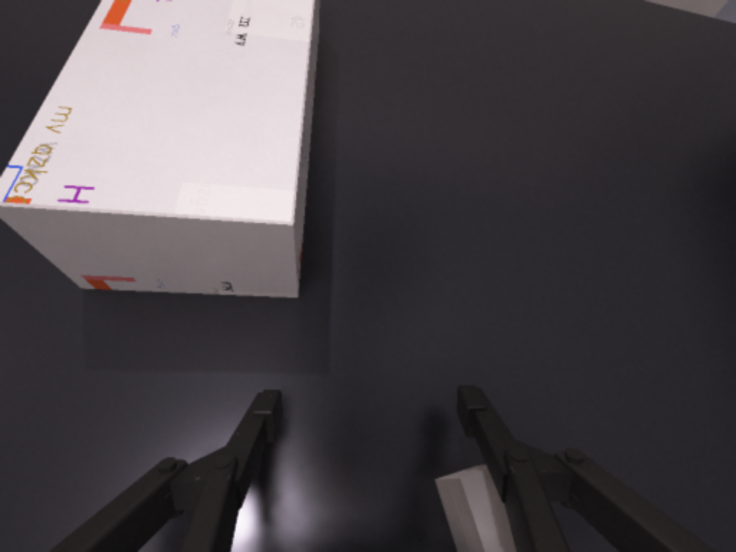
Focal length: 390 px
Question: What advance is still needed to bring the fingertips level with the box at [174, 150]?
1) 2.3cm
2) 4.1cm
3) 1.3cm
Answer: 3

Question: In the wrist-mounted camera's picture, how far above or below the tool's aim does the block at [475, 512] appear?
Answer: down by 1.9cm

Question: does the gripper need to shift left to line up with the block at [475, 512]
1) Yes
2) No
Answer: 2

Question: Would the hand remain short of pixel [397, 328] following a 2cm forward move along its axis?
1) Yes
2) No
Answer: 1

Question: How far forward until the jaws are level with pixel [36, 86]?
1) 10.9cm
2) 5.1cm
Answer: 1

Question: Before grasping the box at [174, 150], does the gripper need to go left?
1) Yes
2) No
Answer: 1

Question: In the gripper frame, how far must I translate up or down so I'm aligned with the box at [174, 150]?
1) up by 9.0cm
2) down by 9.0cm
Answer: 1

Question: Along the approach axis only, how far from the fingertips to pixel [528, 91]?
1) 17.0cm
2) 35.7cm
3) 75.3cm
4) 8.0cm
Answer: 1

